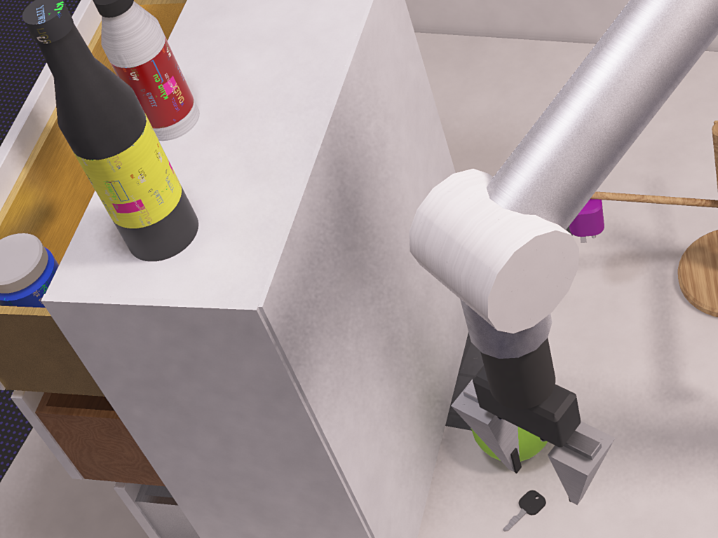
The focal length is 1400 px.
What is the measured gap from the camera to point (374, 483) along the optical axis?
4.210 ft

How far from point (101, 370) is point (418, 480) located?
1.275 ft

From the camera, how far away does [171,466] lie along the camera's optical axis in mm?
1270

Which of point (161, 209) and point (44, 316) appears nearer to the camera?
point (161, 209)

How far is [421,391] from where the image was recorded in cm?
140.6

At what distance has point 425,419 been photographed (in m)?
1.42

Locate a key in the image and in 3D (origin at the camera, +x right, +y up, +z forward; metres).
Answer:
(527, 507), at (0.168, -0.238, 1.395)

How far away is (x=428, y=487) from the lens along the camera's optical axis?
1437mm

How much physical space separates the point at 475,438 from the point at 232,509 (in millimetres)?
267

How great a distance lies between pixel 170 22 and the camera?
140.3 centimetres

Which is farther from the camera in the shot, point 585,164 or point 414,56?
point 414,56

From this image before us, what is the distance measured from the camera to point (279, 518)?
4.257 ft

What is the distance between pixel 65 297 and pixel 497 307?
447 millimetres

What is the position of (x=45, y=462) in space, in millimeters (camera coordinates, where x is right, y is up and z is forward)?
(-358, -221, 1596)

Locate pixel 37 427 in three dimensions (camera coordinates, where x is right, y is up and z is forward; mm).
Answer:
(-299, -147, 1298)

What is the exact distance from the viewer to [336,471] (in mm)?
1201

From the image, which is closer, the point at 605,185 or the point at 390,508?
the point at 390,508

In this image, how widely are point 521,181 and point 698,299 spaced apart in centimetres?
76.9
